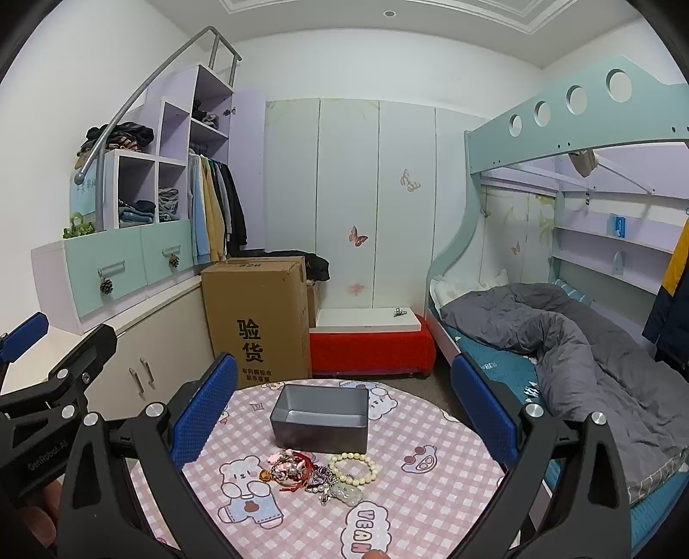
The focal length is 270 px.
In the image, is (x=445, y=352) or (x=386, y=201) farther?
(x=386, y=201)

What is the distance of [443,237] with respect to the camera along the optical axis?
1.704 meters

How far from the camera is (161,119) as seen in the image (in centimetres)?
79.2

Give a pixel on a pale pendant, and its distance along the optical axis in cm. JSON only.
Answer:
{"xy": [345, 493], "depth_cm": 27.1}

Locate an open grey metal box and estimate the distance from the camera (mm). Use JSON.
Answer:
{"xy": [320, 416], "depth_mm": 428}

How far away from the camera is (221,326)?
1123 mm

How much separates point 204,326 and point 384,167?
4.598 feet

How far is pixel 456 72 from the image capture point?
1395mm

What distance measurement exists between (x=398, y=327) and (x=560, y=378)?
100.8 cm

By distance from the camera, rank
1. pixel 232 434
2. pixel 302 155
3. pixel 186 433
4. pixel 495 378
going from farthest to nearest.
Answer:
1. pixel 302 155
2. pixel 495 378
3. pixel 232 434
4. pixel 186 433

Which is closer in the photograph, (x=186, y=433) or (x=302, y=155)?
(x=186, y=433)

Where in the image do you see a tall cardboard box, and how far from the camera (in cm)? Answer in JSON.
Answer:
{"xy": [259, 317], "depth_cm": 111.0}

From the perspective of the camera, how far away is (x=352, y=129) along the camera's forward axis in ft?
5.051

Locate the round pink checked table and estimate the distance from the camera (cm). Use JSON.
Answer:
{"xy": [431, 434], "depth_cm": 37.1}

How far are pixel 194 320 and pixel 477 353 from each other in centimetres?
129.5

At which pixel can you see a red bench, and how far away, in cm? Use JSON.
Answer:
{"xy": [370, 348], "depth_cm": 152.6}

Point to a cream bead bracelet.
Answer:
[353,469]

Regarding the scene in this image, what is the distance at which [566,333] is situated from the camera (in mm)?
749

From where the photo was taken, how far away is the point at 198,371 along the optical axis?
40.77 inches

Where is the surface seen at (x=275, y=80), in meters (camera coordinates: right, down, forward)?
(-0.476, -1.413, 1.442)

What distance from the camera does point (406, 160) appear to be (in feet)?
5.198

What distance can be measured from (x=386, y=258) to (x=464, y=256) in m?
0.563

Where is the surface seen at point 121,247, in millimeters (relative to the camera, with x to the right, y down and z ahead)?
(-774, -115, 684)
